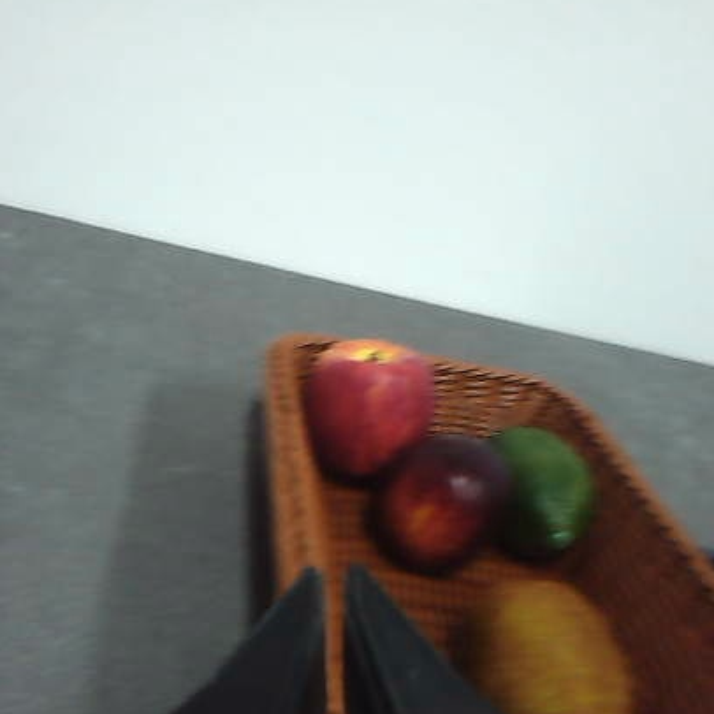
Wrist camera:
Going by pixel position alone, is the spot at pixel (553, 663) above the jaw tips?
nope
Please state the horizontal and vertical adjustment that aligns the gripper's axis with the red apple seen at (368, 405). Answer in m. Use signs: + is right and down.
[0.016, 0.070]
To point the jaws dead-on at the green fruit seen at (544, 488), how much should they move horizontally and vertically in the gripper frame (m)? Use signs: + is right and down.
[0.100, 0.104]
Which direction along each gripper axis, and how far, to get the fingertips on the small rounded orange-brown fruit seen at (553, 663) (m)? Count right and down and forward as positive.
[0.076, 0.115, 0.126]
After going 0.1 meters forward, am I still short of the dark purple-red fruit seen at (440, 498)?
yep
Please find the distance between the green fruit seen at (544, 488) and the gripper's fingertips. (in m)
0.280
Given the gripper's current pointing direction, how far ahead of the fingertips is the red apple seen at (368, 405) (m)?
0.262
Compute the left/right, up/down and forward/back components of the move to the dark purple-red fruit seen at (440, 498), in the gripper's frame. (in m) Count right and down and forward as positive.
[0.046, 0.094, 0.209]
